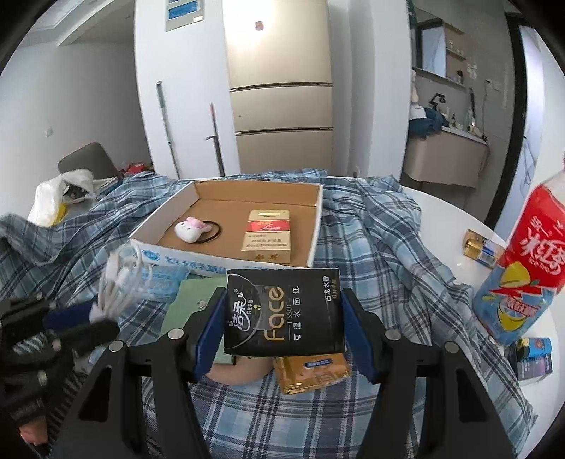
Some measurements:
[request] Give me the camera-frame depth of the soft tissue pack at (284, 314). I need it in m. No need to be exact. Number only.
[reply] 0.10
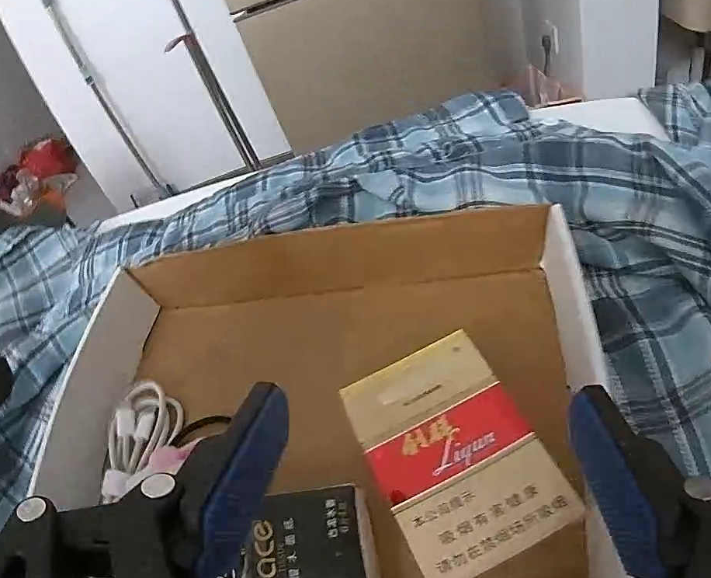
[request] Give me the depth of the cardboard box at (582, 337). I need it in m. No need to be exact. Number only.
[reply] 0.15
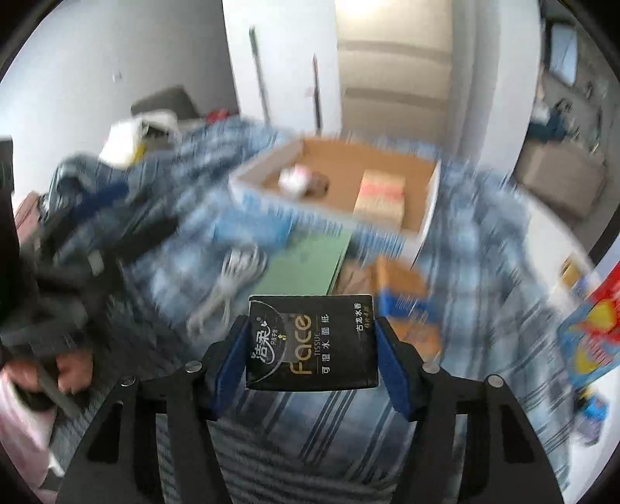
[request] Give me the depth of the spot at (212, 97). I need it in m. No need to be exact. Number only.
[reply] 2.60
